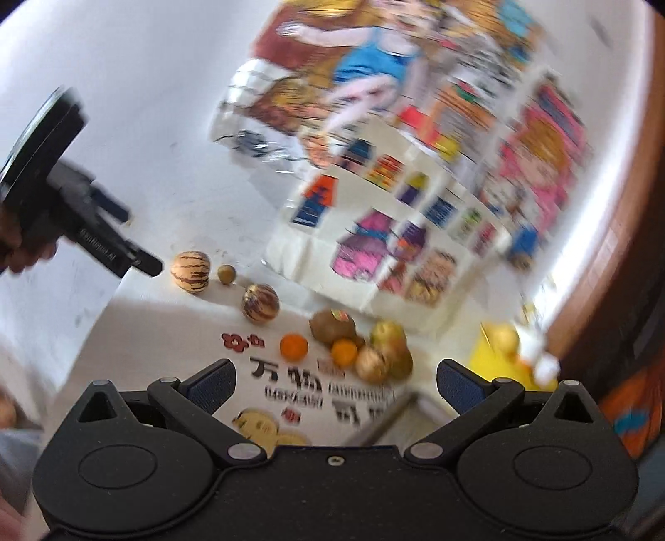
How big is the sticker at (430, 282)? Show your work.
True size ~ 9.8 cm
Edges: (419, 303), (446, 253)
Apparent size = sqrt((446 - 419)**2 + (303 - 253)**2) = 57 px
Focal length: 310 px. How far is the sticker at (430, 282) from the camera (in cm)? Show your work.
Distance = focal length * true size / apparent size = 310 * 9.8 / 57 = 53.3 cm
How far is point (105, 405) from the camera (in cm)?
6.6
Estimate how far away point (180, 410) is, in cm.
6.8
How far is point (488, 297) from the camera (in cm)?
57.5
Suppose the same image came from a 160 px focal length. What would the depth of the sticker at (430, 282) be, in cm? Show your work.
Distance = focal length * true size / apparent size = 160 * 9.8 / 57 = 27.5 cm
